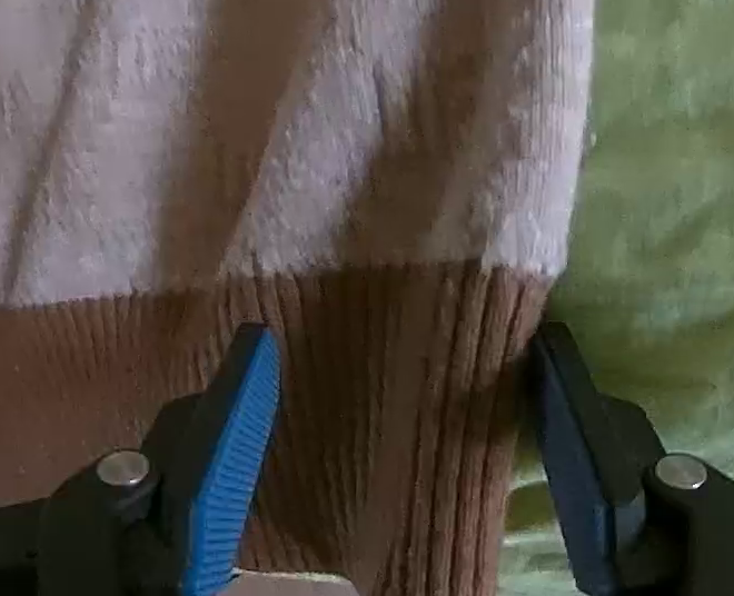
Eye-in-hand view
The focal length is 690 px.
farther one between point (449, 340) and point (3, 543): point (449, 340)
depth reading for point (603, 464) (cm): 8
point (367, 443) camera depth (cm): 14
point (72, 502) camera distance (cm): 8
Euclidean point (263, 138)–point (588, 92) (cm): 7
point (588, 92) depth (from camera) (cm): 12
measured distance point (367, 443) to point (72, 502) (cm): 7
point (603, 464) distance from point (449, 340) (cm): 4
